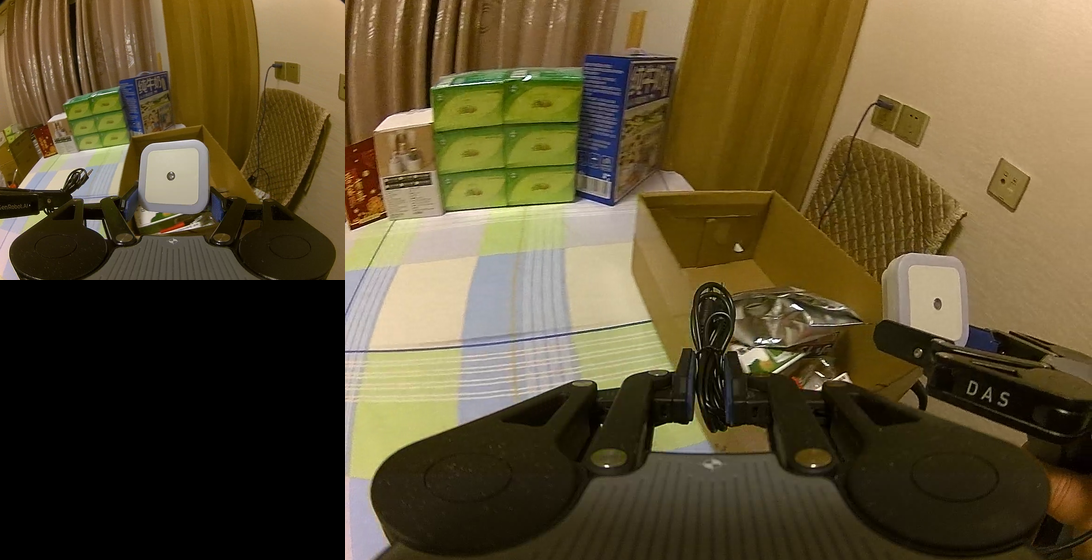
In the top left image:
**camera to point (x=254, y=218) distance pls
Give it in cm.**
roughly 7.8 centimetres

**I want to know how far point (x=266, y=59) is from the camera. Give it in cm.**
roughly 70.2 centimetres

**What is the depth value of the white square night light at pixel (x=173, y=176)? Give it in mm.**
roughly 126 millimetres

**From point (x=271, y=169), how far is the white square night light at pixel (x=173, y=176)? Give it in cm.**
roughly 75.4 centimetres

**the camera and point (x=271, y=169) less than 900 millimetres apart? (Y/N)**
Y

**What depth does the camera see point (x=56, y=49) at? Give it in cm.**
roughly 118.1 centimetres

